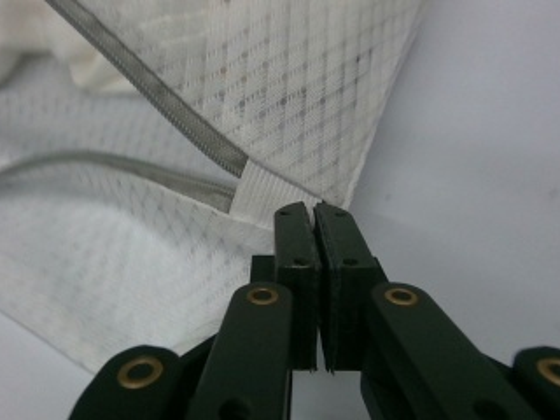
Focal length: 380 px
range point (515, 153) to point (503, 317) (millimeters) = 62
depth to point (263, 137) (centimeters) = 14
